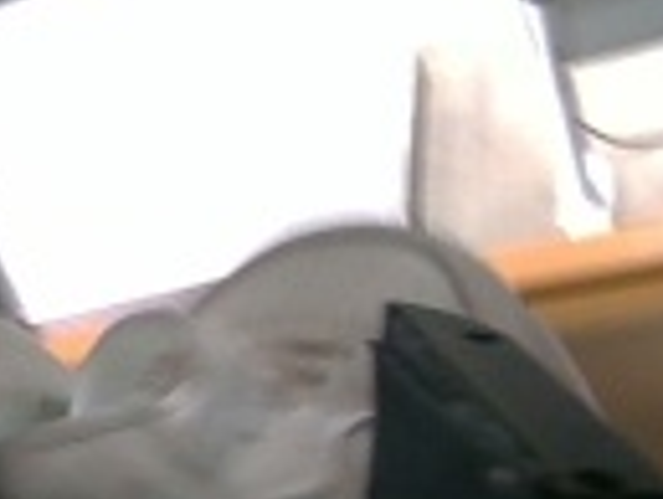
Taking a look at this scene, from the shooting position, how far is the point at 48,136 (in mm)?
1956

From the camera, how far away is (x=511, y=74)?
2281 millimetres

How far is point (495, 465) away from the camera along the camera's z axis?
0.080 m

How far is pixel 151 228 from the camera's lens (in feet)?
6.659

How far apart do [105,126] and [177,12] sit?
230 millimetres

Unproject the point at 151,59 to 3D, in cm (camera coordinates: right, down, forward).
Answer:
(-31.2, -32.8, 193.3)

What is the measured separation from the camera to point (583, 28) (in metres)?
1.685

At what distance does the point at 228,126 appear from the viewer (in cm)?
198.8

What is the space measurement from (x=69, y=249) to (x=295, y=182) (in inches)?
16.85

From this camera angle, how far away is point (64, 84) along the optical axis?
1928 mm

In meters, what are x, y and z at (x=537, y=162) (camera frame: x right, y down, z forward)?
(0.325, -0.142, 2.000)

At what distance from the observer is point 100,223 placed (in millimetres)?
2018

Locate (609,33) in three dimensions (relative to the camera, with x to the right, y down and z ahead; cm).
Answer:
(36.4, -29.3, 168.4)

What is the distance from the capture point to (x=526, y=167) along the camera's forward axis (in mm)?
1997
